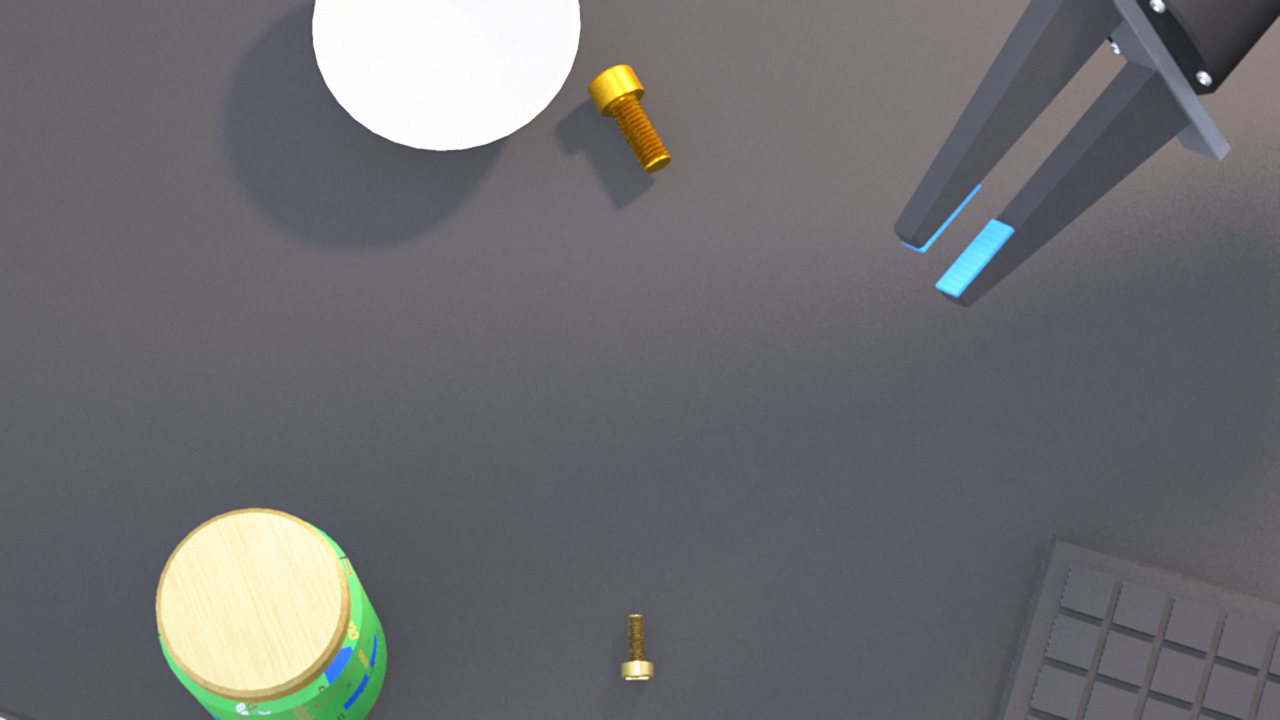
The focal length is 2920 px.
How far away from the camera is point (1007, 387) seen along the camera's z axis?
1.074 meters

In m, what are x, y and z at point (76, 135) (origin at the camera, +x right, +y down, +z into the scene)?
(-0.214, -0.085, 1.107)

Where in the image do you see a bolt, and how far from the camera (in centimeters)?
(636, 652), 104.0 centimeters

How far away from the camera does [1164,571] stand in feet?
3.414

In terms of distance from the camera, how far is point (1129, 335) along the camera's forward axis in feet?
3.540

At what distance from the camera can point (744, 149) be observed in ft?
3.615

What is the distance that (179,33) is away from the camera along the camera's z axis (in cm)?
111.9

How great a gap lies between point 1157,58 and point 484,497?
30.5cm

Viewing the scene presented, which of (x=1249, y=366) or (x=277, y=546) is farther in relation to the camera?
(x=1249, y=366)

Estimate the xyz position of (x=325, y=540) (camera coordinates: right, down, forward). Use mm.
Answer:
(-102, 59, 951)

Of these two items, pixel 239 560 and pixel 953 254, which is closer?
pixel 239 560

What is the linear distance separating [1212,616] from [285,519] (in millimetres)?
330

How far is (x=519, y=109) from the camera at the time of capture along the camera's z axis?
1.091 m

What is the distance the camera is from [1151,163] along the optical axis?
1098mm

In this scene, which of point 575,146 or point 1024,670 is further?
point 575,146

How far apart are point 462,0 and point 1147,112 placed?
1.014ft

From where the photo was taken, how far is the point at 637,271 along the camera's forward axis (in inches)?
42.87
